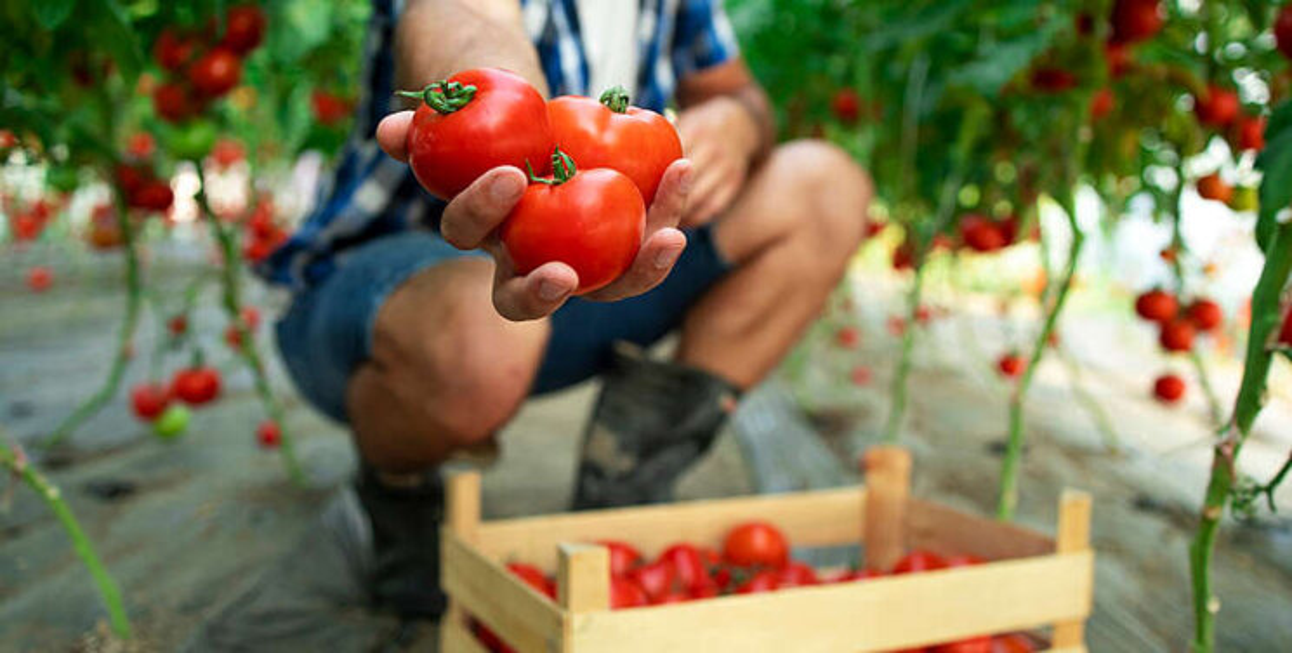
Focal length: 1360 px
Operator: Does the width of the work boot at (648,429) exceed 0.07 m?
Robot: Yes
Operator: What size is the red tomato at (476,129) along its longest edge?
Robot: Approximately 0.08 m
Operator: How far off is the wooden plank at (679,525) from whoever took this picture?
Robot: Approximately 1.40 m
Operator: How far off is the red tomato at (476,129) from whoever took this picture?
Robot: Approximately 0.77 m
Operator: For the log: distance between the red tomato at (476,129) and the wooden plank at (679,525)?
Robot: Approximately 0.72 m
